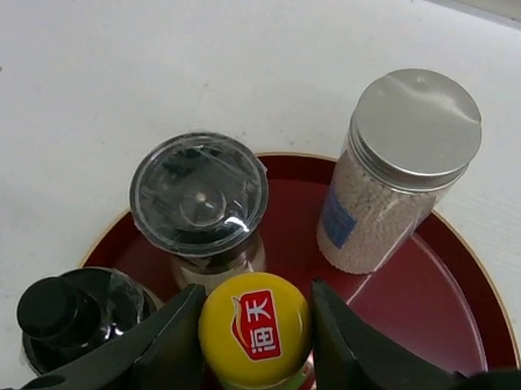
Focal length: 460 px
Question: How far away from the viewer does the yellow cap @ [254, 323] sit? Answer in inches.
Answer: 4.9 inches or so.

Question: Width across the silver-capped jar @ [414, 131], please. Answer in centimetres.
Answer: About 5.0 centimetres, judging by the image.

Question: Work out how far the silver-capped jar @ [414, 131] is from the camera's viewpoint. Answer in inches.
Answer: 7.9 inches.

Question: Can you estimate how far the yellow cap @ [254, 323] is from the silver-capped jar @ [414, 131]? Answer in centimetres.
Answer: approx 12.2 centimetres

